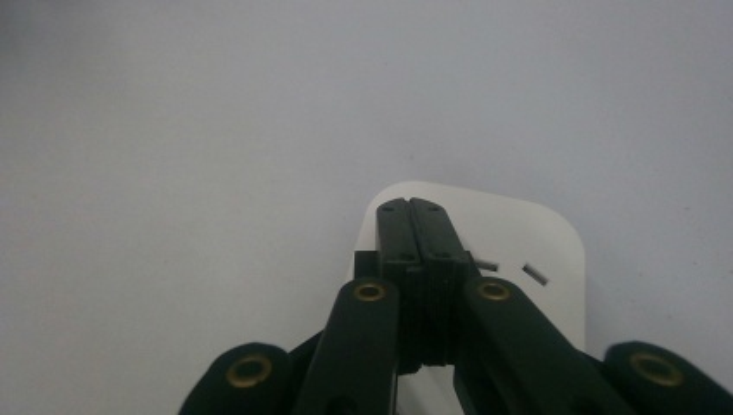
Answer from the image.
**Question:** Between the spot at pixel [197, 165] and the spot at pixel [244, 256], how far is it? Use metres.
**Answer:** 0.053 m

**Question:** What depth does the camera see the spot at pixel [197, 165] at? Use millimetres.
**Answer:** 171 mm

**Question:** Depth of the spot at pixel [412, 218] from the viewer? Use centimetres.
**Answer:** 9.1 cm

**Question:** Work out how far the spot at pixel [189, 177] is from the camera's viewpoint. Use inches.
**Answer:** 6.6 in

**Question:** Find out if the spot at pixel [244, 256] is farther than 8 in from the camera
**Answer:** no

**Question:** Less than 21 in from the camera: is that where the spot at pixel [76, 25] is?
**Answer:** yes

